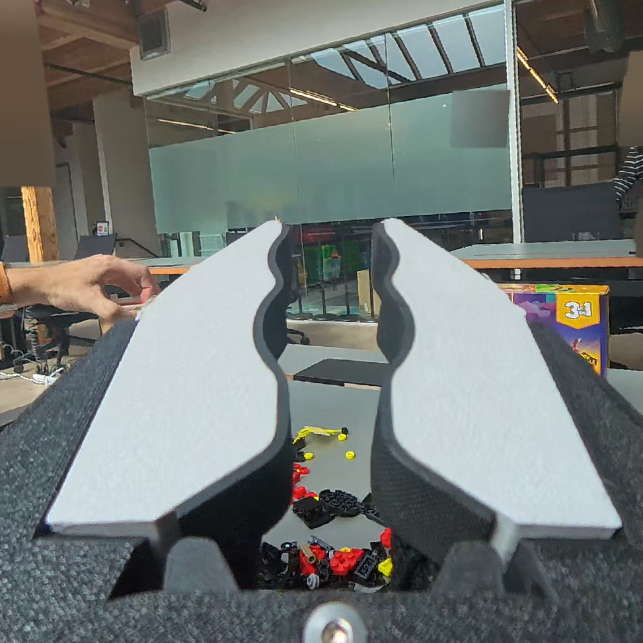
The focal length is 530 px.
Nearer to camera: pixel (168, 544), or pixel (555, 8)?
pixel (168, 544)
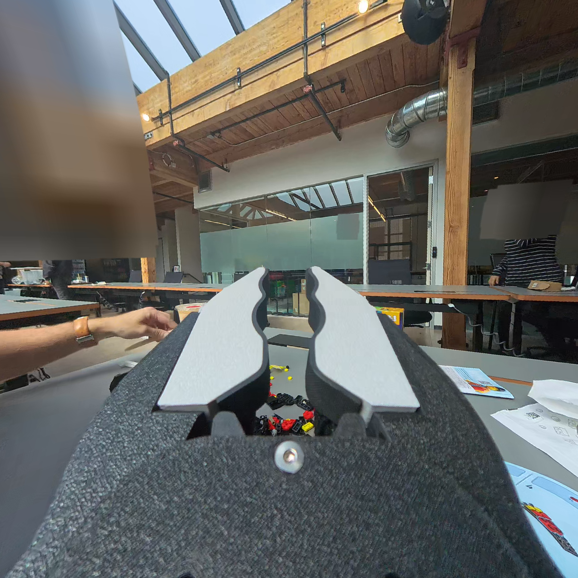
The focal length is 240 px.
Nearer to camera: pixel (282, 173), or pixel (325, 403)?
pixel (325, 403)
